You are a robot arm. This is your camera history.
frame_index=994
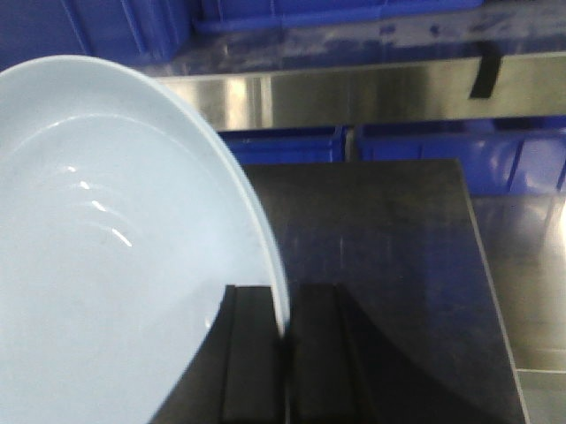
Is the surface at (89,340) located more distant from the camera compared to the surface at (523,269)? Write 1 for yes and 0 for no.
0
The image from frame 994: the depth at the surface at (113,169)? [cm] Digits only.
16.2
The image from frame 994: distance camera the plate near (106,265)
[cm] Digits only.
16.2
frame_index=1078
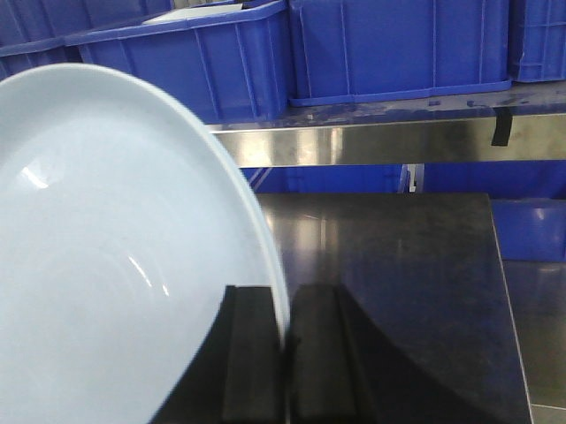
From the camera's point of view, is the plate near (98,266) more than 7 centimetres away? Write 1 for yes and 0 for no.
1
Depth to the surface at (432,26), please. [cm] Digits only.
65.9
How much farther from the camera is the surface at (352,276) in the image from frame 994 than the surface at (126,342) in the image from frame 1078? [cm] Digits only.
19.0
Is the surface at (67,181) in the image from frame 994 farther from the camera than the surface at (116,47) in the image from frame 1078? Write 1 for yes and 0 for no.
0
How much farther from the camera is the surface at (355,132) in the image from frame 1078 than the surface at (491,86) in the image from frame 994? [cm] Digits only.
20.0
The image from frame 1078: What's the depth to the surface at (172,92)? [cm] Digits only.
72.3
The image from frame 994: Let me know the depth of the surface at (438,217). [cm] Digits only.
38.1
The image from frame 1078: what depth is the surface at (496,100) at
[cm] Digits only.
61.3
